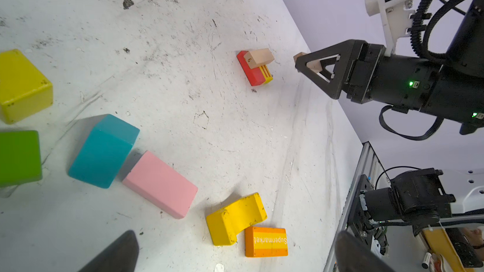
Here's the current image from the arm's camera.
1. Would the claim 'the pink block at column 153, row 178 sits to the left of the green block at column 17, row 160 from the camera's view' be a mistake?
yes
2. In the camera's image, would moving the cube at column 106, row 148 straight to the left head it toward the green block at column 17, row 160?
yes
